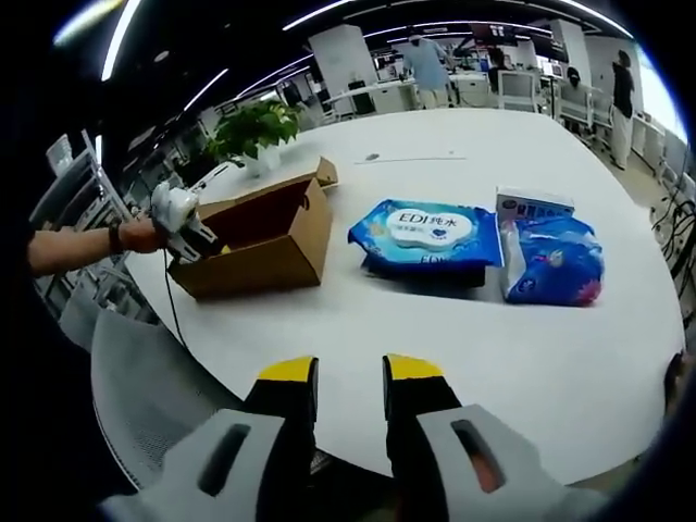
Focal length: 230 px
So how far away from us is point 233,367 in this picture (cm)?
25
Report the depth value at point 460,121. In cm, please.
64
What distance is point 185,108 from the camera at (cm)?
379
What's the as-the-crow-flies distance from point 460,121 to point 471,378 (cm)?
81
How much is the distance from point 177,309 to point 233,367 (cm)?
26
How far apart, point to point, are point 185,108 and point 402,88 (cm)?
534
